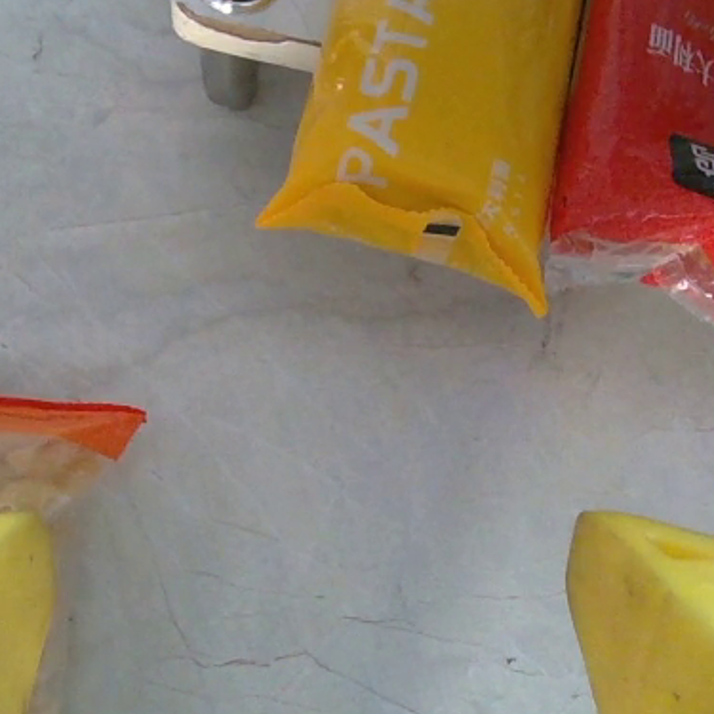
**Question:** Sliding the yellow pack @ (440, 61) away from the red pack @ (688, 98)? Push it right or left, as the camera sees it?
**Answer:** left

**Question:** Suppose the yellow pack @ (440, 61) is moved to where the red pack @ (688, 98) now sits. Which way does it go in the image, left or right?
**Answer:** right

